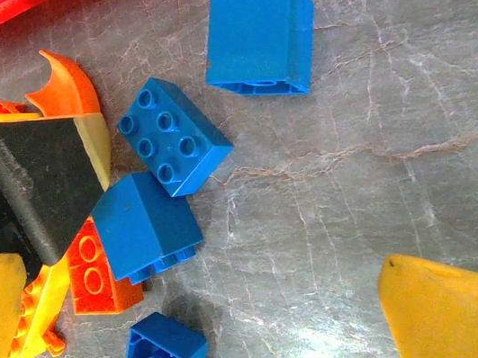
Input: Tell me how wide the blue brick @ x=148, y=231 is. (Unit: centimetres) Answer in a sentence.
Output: From the image, the width of the blue brick @ x=148, y=231 is estimated at 4.2 cm.
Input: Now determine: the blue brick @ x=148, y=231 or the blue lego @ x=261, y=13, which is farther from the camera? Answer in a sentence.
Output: Between the blue brick @ x=148, y=231 and the blue lego @ x=261, y=13, the greater distance from the camera belongs to the blue brick.
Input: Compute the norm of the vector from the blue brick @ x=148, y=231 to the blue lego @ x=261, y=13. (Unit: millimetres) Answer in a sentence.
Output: The estimated distance from the blue lego @ x=261, y=13 to the blue brick @ x=148, y=231 is 96 mm.
